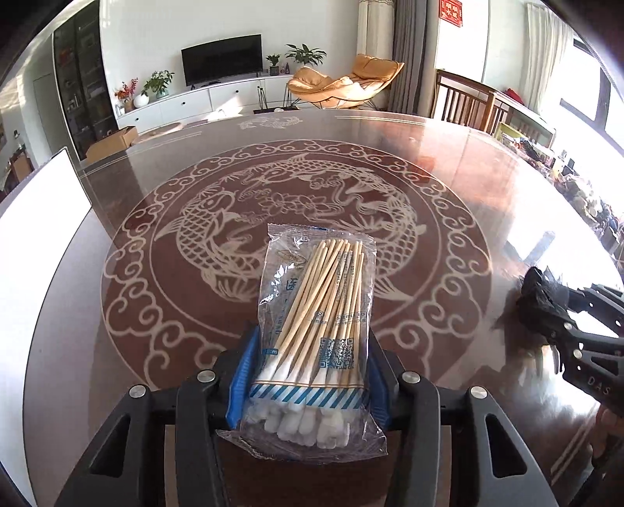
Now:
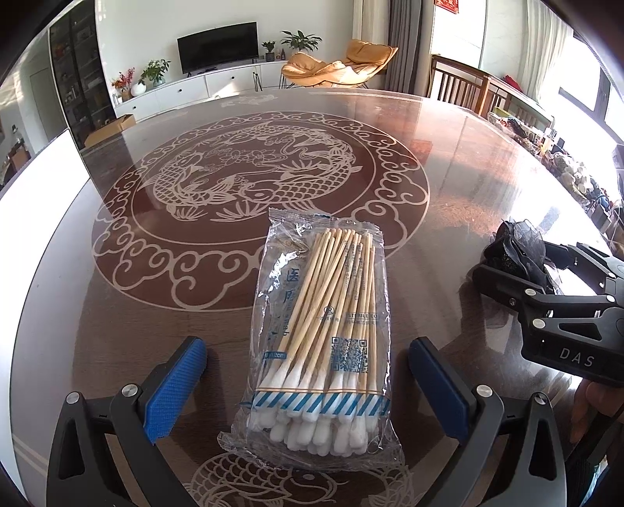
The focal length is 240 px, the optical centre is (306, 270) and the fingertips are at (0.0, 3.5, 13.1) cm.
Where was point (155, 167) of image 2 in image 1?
[174, 206]
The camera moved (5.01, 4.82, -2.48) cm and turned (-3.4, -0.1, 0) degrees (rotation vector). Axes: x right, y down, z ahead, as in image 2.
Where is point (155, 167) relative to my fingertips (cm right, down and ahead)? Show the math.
In image 1: (174, 206)
Lens distortion: too large to triangulate
Estimated depth ≈ 22.6 cm
Right of the camera ≈ -17.9 cm
Down from the camera ≈ -12.3 cm
Offset = (right, down, depth) - fingertips = (-17.9, -12.3, 22.6) - (0.0, 3.5, 13.1) = (-17.9, -15.8, 9.5) cm
Between the fingers? no
